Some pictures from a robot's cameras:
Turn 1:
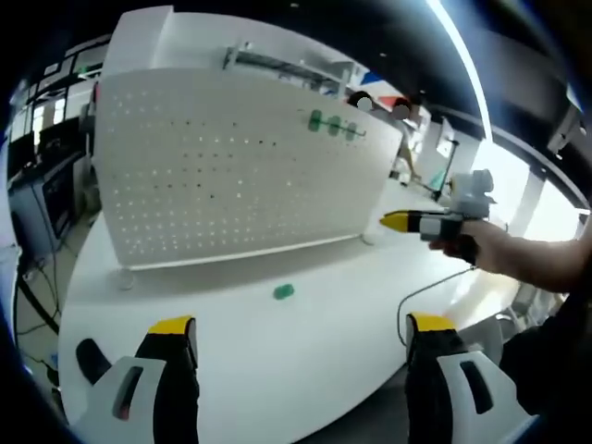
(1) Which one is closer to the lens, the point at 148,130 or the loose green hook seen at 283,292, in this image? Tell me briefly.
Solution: The closer one is the point at 148,130.
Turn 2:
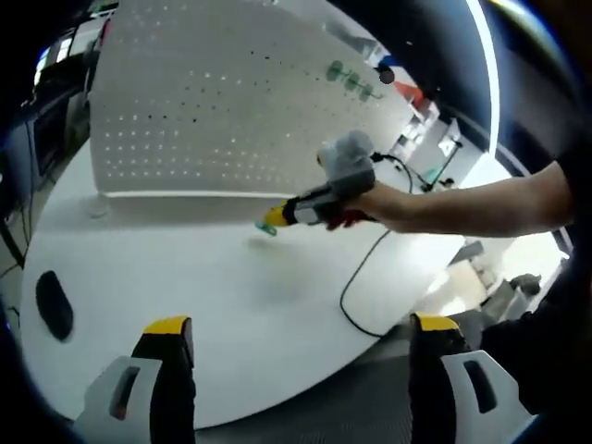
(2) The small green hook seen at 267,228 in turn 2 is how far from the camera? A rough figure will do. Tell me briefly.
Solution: Depth: 321 mm.
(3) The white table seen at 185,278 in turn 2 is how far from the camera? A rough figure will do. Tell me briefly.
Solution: Somewhere near 237 mm.
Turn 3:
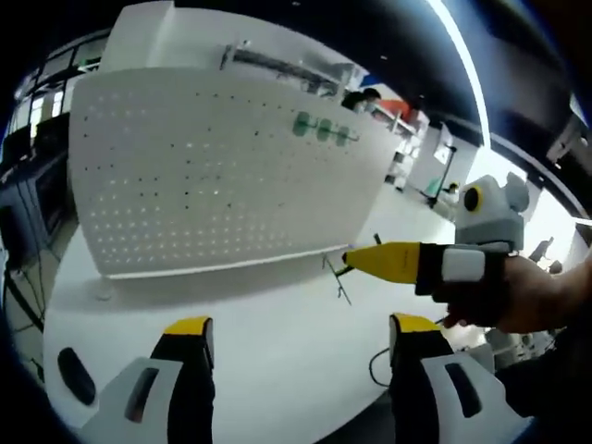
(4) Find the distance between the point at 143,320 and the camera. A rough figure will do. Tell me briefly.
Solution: Roughly 230 mm.
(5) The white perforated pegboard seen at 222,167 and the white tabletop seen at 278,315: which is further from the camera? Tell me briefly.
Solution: The white tabletop is further.
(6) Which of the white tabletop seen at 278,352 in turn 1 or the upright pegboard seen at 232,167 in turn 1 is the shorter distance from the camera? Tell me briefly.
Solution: The white tabletop is nearer.
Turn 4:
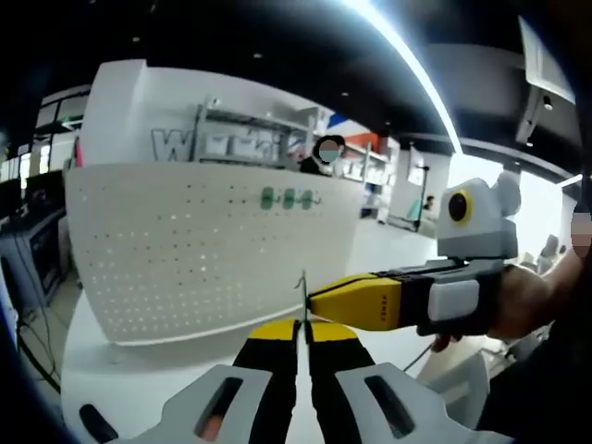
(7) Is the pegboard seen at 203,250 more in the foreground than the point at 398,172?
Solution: Yes.
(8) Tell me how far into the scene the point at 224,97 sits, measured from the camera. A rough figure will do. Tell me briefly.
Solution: Depth: 2245 mm.
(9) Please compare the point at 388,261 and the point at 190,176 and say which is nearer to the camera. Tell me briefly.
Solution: Should be the point at 190,176.
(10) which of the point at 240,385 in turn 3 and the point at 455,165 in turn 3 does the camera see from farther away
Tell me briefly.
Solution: The point at 455,165 in turn 3 is farther.
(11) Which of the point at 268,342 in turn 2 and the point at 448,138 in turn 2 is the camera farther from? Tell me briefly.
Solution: Looks like the point at 448,138 in turn 2.
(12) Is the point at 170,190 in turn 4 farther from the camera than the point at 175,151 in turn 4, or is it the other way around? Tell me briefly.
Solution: I'd go with the point at 175,151 in turn 4.
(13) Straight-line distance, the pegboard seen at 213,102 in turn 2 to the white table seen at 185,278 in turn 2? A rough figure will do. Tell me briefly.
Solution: Looks like 266 mm.
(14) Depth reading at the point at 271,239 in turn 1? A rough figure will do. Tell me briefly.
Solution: 457 mm.
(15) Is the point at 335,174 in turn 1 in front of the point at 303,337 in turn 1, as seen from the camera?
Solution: No.
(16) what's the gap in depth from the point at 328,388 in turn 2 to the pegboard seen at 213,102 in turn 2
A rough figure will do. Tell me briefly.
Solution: 37 mm farther.
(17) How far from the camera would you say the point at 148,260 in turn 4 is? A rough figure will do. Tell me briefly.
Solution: Estimated at 264 mm.
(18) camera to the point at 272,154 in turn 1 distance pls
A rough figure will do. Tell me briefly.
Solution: I'd estimate 340 mm.
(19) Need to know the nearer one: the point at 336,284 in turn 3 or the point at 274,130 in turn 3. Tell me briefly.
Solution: The point at 274,130 in turn 3 sits closer.
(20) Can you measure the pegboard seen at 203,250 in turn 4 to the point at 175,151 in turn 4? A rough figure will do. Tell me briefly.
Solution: They're about 2523 mm apart.
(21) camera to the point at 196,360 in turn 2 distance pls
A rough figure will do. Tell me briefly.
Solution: Roughly 169 mm.
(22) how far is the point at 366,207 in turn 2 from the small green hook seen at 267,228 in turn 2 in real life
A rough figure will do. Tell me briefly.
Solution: Around 159 mm.
